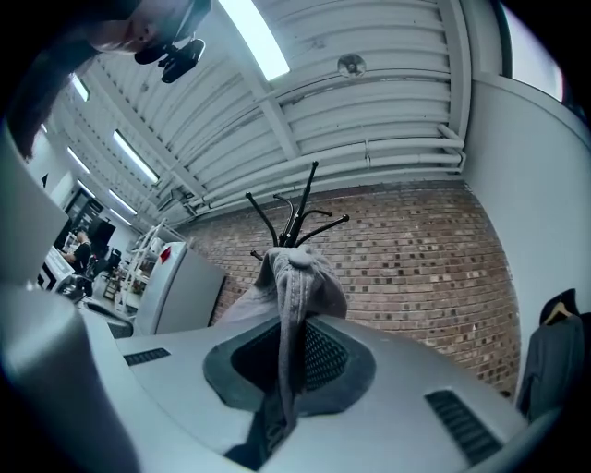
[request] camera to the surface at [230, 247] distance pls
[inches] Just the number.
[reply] 65.1
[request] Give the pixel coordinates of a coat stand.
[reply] [293, 215]
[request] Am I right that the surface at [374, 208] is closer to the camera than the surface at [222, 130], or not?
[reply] Yes.
